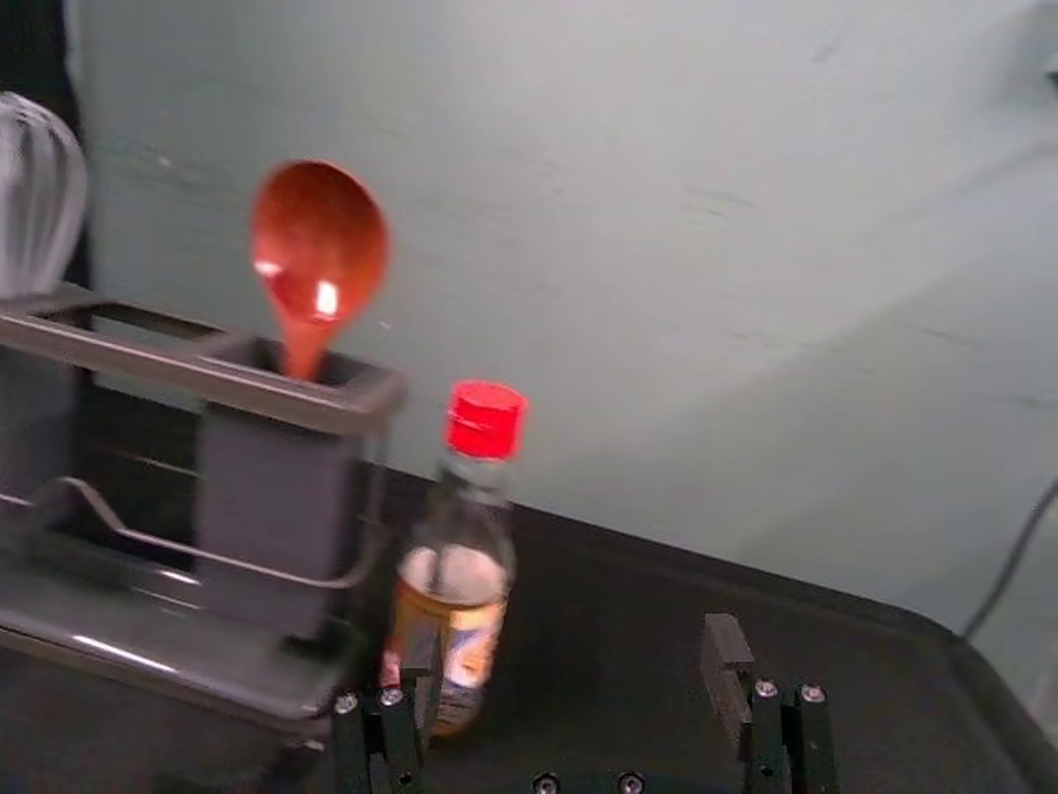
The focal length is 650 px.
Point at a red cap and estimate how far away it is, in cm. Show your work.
Pixel: (486, 409)
Edge pixels: (448, 414), (519, 425)
Size in pixels = sqrt((519 - 448)**2 + (425 - 414)**2) = 72 px
Physical size ~ 2.8 cm
Depth = focal length * physical size / size in pixels = 650 * 2.8 / 72 = 25.3 cm
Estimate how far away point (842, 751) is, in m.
0.357
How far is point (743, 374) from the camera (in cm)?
77.5
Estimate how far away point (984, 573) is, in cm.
80.5
